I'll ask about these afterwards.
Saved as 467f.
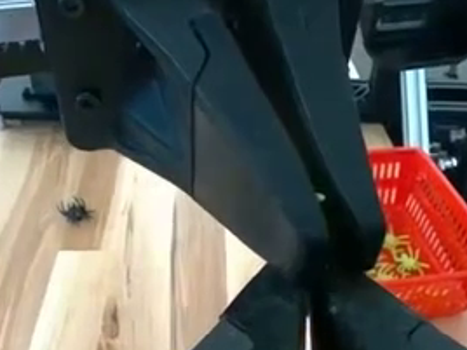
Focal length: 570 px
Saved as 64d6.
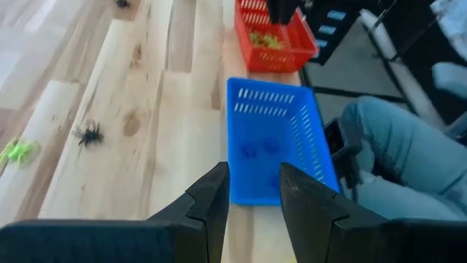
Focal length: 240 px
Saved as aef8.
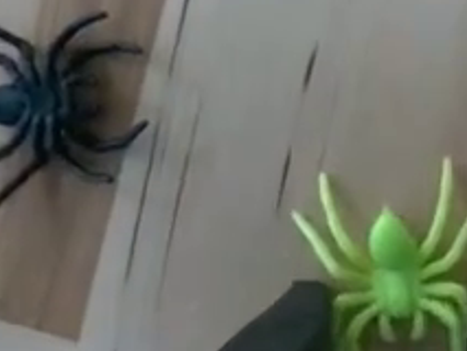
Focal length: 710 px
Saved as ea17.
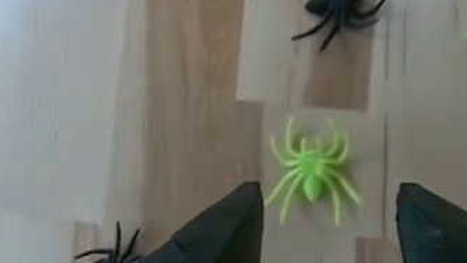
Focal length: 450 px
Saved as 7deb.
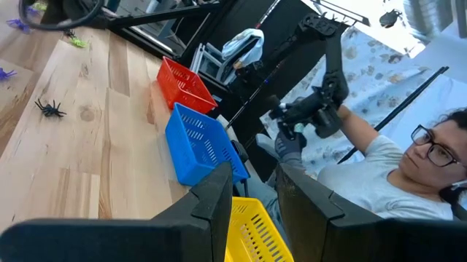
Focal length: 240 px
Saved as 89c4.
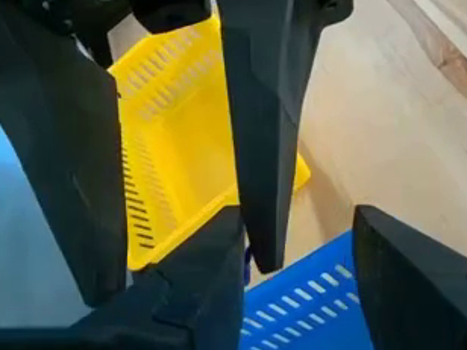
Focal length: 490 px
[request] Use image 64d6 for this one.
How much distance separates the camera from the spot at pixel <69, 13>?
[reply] The spot at pixel <69, 13> has a depth from the camera of 36.9 cm.
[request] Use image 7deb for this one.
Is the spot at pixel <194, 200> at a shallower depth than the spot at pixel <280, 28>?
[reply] yes
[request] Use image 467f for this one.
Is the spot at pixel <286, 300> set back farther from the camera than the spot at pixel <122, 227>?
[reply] no
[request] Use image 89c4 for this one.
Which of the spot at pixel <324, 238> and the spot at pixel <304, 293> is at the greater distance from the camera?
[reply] Of the spot at pixel <324, 238> and the spot at pixel <304, 293>, the camera is farther from the spot at pixel <324, 238>.
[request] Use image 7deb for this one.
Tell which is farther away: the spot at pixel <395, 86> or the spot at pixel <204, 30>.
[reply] When the spot at pixel <395, 86> and the spot at pixel <204, 30> are compared by camera distance, the farther is the spot at pixel <395, 86>.
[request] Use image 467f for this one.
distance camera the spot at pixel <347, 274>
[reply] In camera coordinates, the spot at pixel <347, 274> has a depth of 9.0 cm.
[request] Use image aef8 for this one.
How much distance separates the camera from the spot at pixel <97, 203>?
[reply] The spot at pixel <97, 203> appears at a camera distance of 9.6 cm.
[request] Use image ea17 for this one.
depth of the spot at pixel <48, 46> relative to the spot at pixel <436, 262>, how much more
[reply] The distance from the camera to the spot at pixel <48, 46> exceeds that to the spot at pixel <436, 262> by 9.3 cm.
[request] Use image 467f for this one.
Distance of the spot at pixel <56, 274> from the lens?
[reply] The range from the camera to the spot at pixel <56, 274> is 43.6 cm.
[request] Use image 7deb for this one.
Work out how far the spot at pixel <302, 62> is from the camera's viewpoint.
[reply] The spot at pixel <302, 62> lies at roughly 234.5 cm from the camera.
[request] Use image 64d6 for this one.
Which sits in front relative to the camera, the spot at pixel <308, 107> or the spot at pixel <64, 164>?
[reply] Of the spot at pixel <64, 164> and the spot at pixel <308, 107>, the one nearer the lens is the spot at pixel <64, 164>.
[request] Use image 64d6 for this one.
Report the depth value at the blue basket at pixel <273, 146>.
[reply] Looking through the camera, the blue basket at pixel <273, 146> is about 32.2 cm away.
